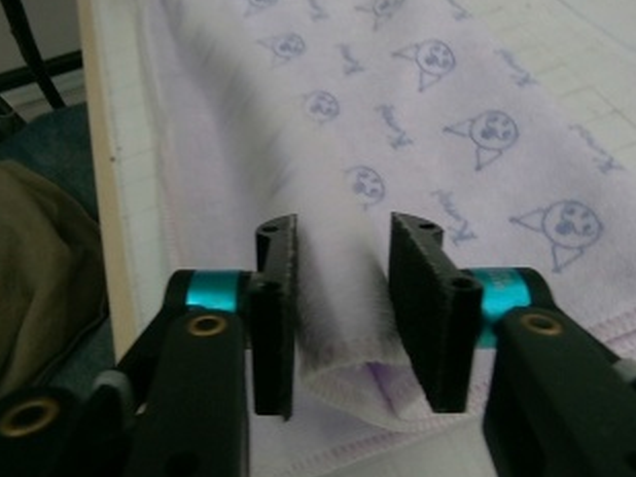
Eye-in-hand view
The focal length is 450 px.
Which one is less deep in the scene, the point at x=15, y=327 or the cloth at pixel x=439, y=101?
the cloth at pixel x=439, y=101
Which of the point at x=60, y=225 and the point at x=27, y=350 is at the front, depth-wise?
the point at x=27, y=350
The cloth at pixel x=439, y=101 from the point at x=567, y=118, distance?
around 5.2 centimeters
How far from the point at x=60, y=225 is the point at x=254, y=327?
around 29.3 centimeters
